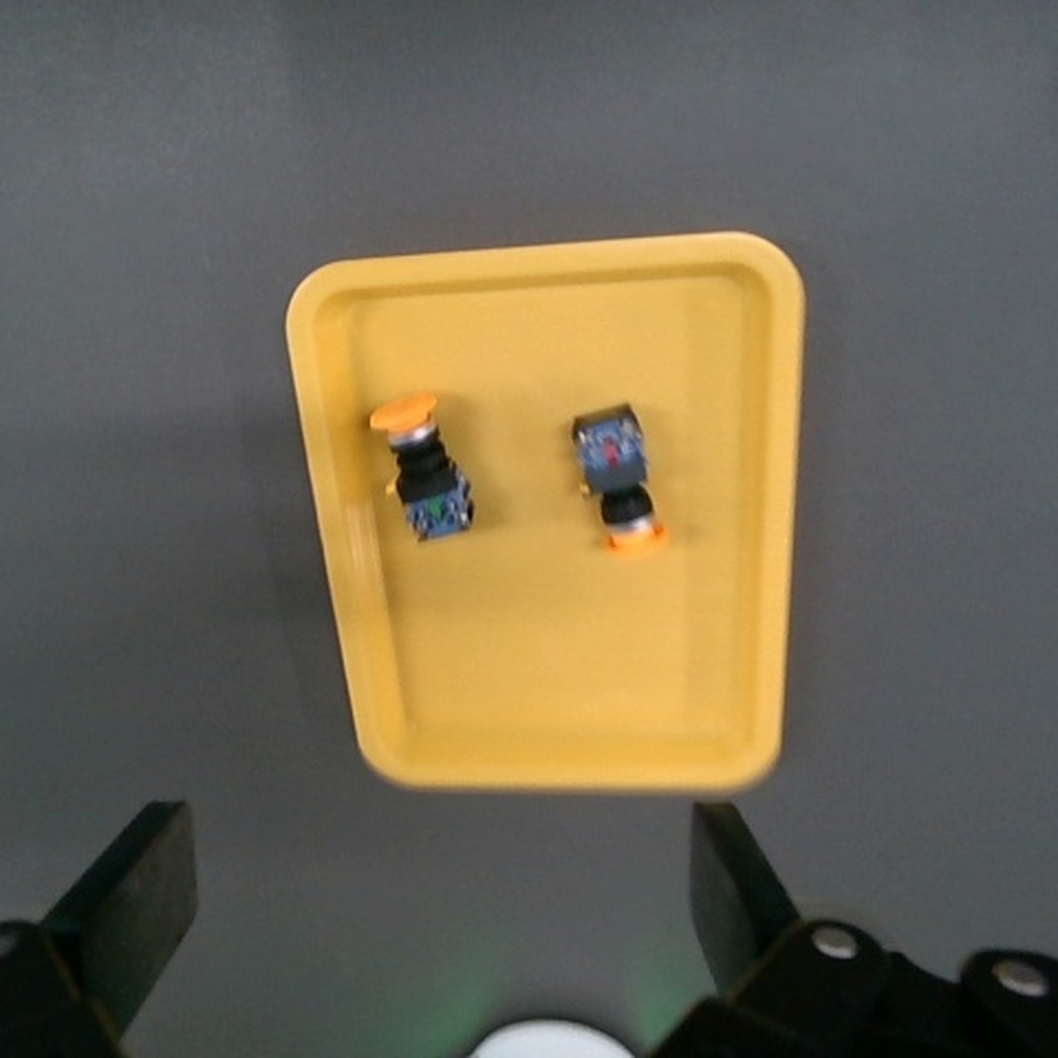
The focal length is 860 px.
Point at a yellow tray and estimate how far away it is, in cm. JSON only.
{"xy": [523, 660], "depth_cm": 54.7}
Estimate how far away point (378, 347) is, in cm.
48.1
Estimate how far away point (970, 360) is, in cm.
44.6
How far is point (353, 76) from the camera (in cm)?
43.0
